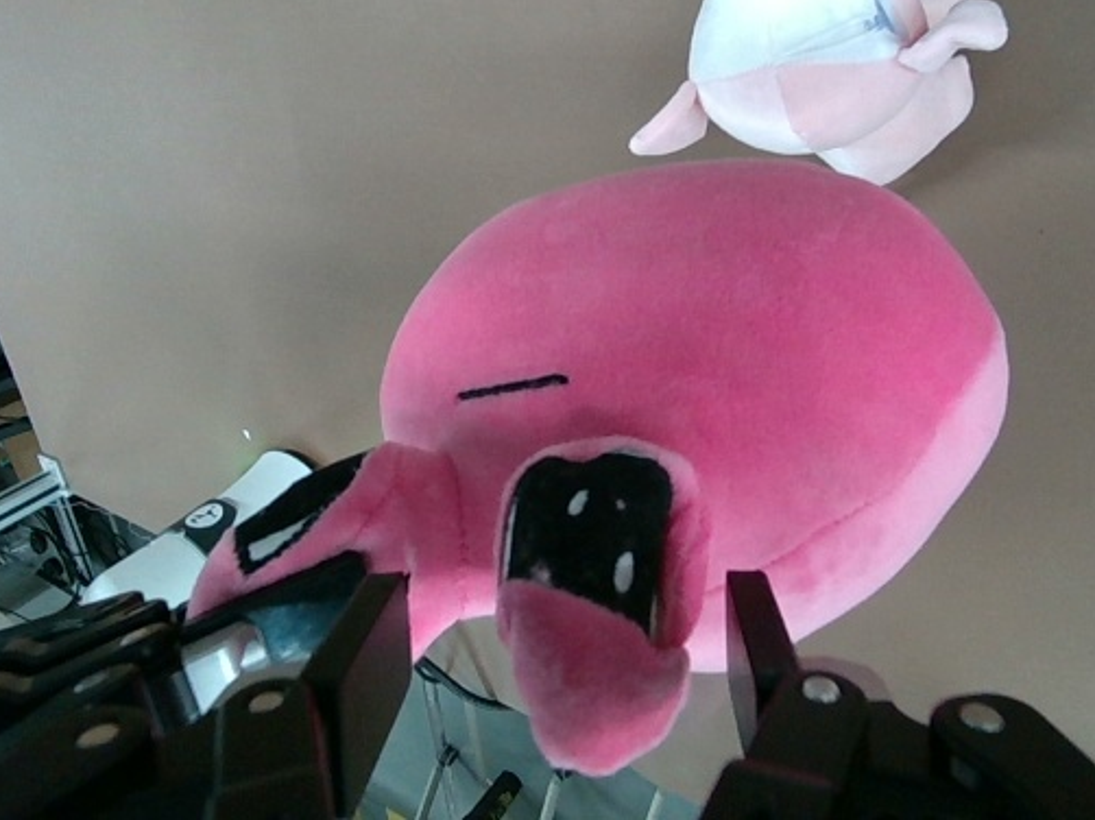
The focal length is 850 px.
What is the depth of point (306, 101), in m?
0.74
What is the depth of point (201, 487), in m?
1.13
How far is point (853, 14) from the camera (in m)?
0.34
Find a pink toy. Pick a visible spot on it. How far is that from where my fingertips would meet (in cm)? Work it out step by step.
Where the fingertips would meet: pixel (564, 607), depth: about 16.4 cm
Pink toy: pixel (670, 378), depth: about 19.4 cm
Ahead = object depth - fingertip depth = 19.4 - 16.4 = 3.0 cm
Right of the fingertips: about 2.2 cm
Down from the fingertips: about -4.2 cm
Straight-line distance = sqrt(ahead^2 + right^2 + down^2) = sqrt(3.0^2 + 2.2^2 + (-4.2)^2) = 5.6 cm
